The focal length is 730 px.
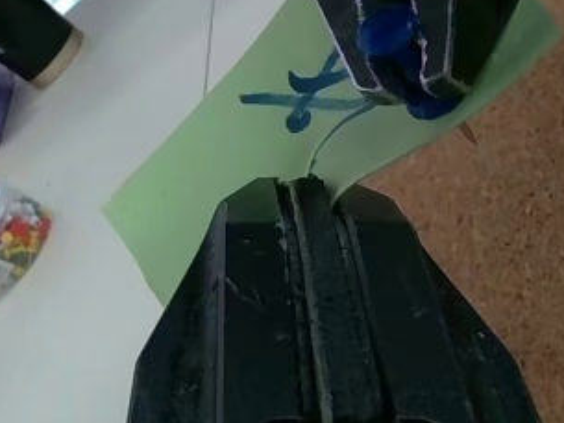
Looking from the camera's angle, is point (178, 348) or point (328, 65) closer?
point (178, 348)

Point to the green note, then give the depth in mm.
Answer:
(230, 133), 123 mm

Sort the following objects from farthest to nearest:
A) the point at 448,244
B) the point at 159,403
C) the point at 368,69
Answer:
the point at 448,244 → the point at 368,69 → the point at 159,403

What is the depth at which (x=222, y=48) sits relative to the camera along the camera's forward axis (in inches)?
16.95

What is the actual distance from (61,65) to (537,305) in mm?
543

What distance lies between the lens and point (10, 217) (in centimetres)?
44.3

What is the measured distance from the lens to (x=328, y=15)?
87 mm

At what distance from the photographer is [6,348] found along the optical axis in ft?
1.323

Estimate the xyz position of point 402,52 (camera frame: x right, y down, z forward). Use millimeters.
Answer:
(13, -18, 80)

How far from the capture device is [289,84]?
0.117 metres

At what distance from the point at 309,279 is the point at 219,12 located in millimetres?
424

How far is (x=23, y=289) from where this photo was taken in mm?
433

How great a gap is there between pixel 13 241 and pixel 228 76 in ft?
1.163

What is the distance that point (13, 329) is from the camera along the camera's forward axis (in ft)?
1.350

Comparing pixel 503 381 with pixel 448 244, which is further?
pixel 448 244

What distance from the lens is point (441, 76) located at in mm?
78

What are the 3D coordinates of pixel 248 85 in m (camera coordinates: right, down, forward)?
(-0.006, -0.022, 0.123)

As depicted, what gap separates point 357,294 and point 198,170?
5.9 cm
